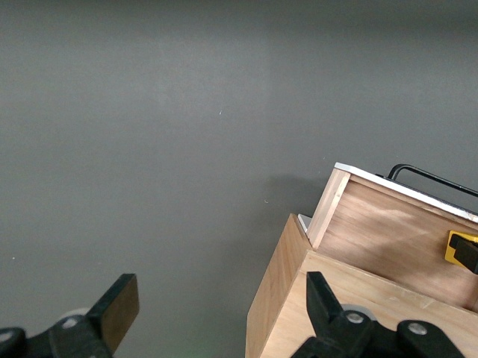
Am I, at my fingertips, closer than 500 millimetres to the black bar handle?
Answer: yes
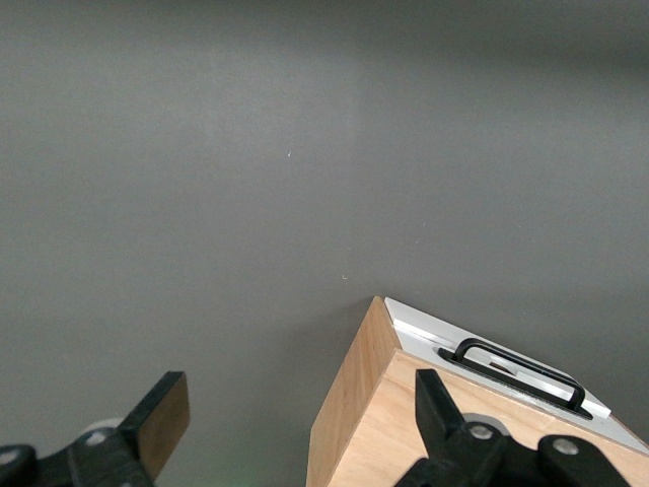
Am I, at my fingertips, closer than 200 millimetres to the black bar handle?
Answer: no
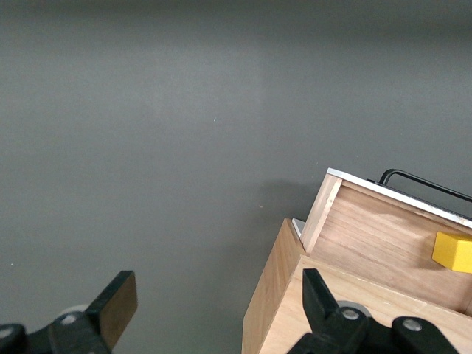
Am I, at my fingertips, closer than 1000 millimetres to the block near x=453, y=248?
Answer: yes
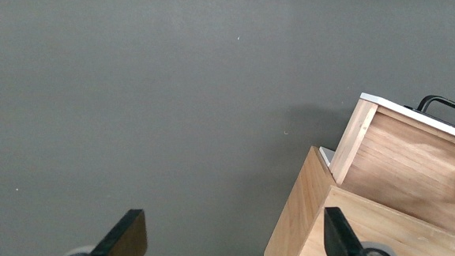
Am I, at my fingertips, closer than 900 millimetres to the black bar handle?
Answer: yes
